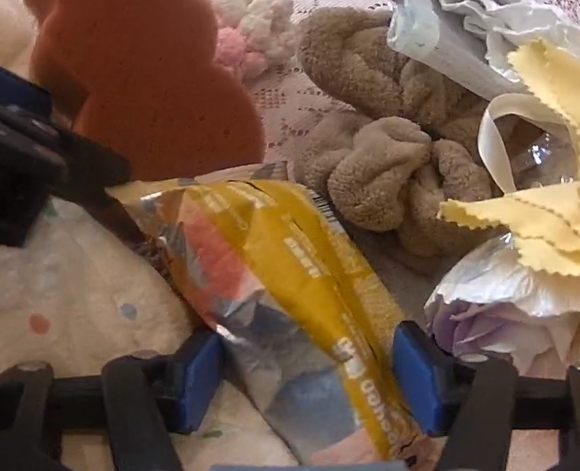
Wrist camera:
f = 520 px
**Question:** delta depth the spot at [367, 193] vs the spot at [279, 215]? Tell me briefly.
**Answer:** Estimated 4.8 cm.

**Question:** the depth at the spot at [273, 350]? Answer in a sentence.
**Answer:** I'd say 12.0 cm.

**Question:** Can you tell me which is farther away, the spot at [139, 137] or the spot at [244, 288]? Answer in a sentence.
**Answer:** The spot at [139, 137] sits farther back.

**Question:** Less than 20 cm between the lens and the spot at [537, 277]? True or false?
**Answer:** True.

